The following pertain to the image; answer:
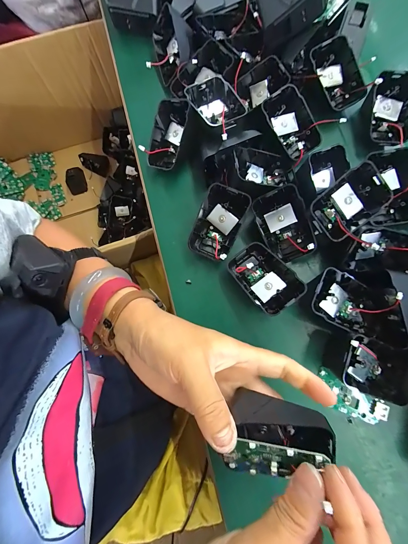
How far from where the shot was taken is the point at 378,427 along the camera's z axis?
0.721ft

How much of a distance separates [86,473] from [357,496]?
7.58 inches

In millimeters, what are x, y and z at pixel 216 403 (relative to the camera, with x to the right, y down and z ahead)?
(7, 77, 143)

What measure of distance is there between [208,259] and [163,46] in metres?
0.274

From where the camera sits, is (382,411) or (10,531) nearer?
(10,531)

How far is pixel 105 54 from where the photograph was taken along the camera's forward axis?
485 millimetres

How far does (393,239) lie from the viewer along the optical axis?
233mm

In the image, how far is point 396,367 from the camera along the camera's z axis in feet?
0.705

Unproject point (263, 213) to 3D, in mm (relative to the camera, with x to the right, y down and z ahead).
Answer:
(59, -59, 243)

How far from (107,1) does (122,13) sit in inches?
0.70

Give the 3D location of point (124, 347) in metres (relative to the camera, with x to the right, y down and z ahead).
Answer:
(-0.063, 0.060, 0.192)

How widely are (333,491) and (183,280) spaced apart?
0.201 m

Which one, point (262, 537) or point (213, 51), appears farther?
point (213, 51)

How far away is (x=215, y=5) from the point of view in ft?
0.926

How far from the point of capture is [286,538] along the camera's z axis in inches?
4.70

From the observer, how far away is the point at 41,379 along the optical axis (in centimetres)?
17.3

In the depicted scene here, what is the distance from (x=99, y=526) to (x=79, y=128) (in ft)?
2.531

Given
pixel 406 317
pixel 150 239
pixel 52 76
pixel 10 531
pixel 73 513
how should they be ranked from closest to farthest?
1. pixel 10 531
2. pixel 73 513
3. pixel 406 317
4. pixel 150 239
5. pixel 52 76

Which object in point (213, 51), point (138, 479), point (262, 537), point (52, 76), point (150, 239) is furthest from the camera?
point (52, 76)

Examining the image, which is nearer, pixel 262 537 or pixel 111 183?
pixel 262 537

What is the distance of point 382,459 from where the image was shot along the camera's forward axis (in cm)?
21.6

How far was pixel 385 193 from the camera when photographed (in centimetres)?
21.5
